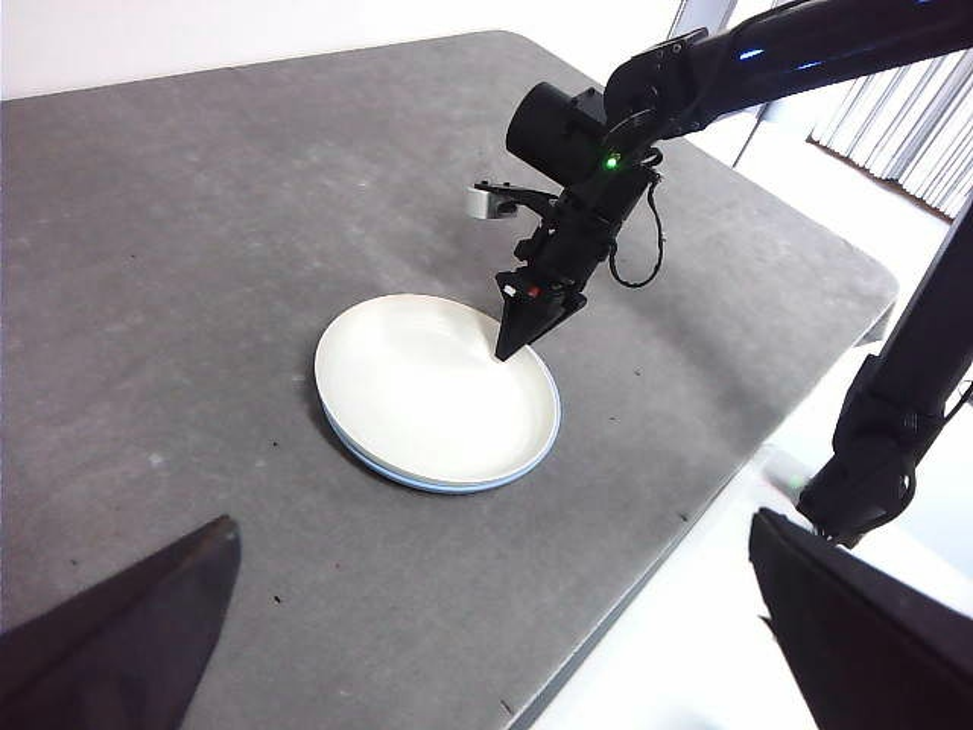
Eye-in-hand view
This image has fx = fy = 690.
Relative to my fingers, the white plate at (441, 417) is on my left.
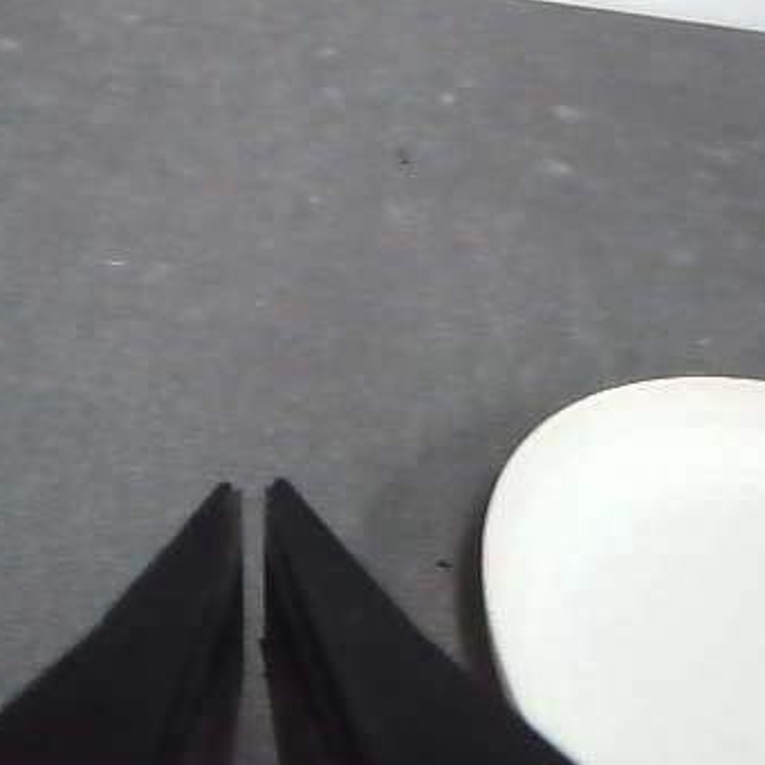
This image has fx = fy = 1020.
Relative to my fingers, the white plate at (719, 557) is on my right.
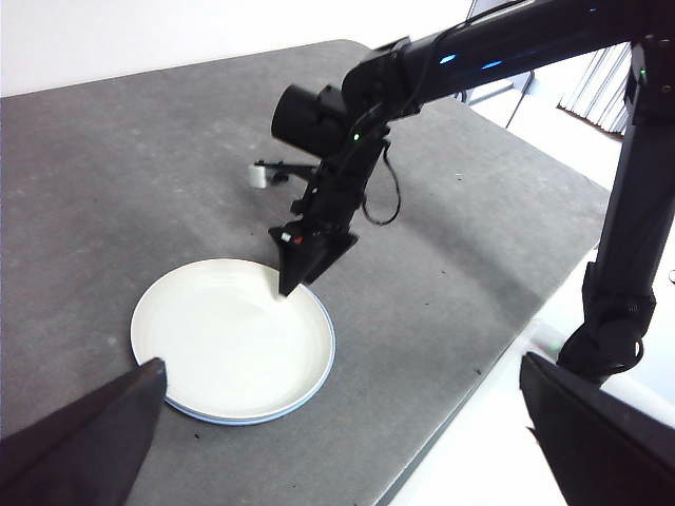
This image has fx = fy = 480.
Relative to my fingers, the white plate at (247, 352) is on my left.
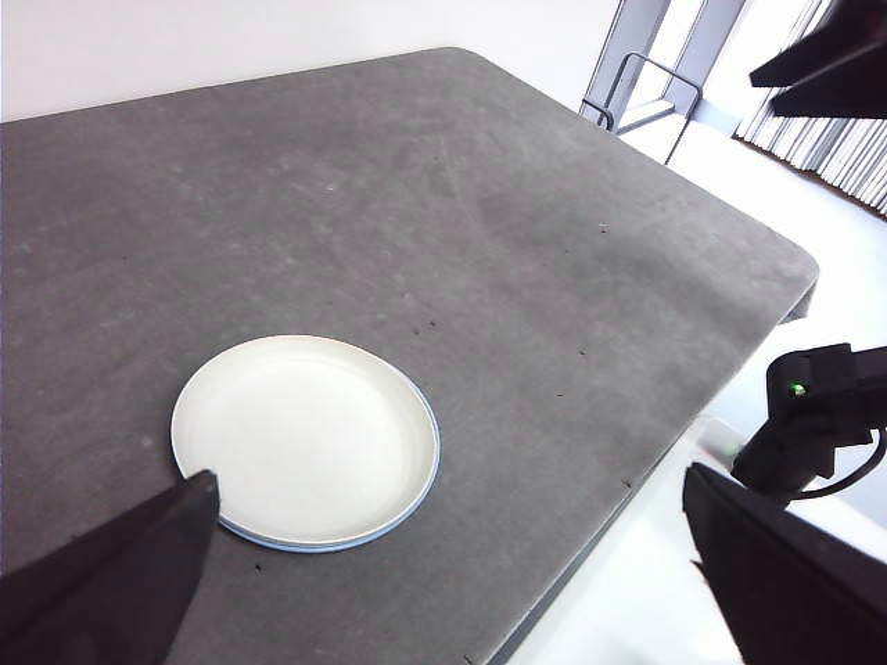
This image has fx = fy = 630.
Relative to my fingers, the white plate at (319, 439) is on my left.
